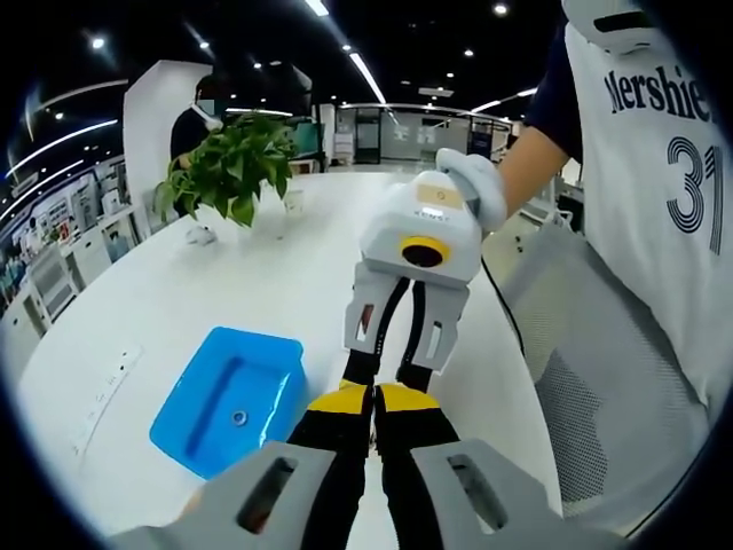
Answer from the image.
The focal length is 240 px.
What's the range from the camera to the point at [479, 394]? Roughly is fine. Answer: 23cm or so.
Give the depth of the point at [343, 267] relative to the camera. Roughly is fine. Answer: Roughly 47cm from the viewpoint.
Tell me which of the point at [234, 359] and the point at [317, 296] is more distant from the lens. Answer: I think the point at [317, 296].
